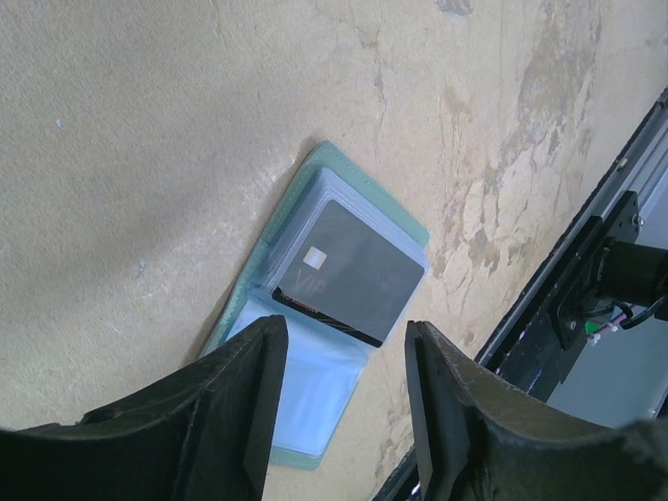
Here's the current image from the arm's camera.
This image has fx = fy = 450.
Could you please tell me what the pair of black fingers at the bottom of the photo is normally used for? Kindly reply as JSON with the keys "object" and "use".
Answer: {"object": "pair of black fingers", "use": "gripping and picking up objects"}
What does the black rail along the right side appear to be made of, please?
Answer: Painted metal
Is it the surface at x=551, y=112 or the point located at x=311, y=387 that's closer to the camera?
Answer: point located at x=311, y=387
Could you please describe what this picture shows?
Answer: Two black gripper fingers reach over a mottled beige surface towards a pale blue-green tray-like object with a dark grey rectangular panel in it, while a black rail with a bracket and cable runs along the right side.
